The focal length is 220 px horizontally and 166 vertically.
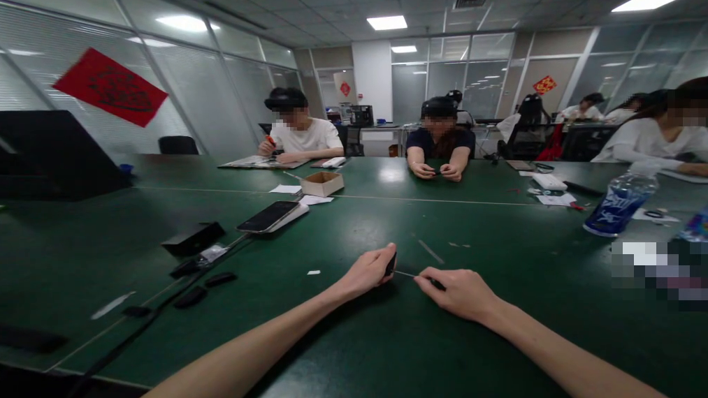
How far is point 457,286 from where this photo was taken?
0.280m

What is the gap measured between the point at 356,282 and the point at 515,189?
708 millimetres

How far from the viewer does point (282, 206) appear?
646 mm

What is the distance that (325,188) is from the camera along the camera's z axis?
2.536 feet

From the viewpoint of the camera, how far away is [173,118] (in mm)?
3443

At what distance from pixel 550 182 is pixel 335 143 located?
1156 mm

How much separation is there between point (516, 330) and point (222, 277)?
0.478m

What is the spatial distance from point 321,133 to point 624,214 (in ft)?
4.753

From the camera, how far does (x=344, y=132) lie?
1.494 meters

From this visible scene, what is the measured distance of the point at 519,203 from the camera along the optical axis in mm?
610

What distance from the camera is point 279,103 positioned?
130.2 cm

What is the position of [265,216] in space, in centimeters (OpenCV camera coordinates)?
(-21.9, 6.0, 60.5)

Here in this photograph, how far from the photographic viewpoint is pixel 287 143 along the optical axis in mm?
1550

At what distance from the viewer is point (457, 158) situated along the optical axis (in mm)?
945

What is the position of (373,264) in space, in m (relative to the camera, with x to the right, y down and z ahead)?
(0.033, 0.138, 0.342)

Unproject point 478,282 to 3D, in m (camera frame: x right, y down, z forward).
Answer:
(0.180, 0.162, 0.290)

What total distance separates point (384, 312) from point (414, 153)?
93.1cm

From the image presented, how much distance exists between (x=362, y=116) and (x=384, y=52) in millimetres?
2457
